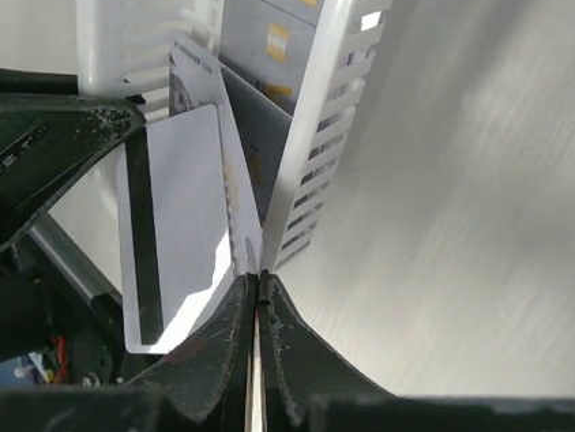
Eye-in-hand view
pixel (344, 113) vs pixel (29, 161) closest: Pixel (344, 113).
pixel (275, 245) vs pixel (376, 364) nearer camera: Pixel (275, 245).
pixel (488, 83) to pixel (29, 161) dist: 0.165 meters.
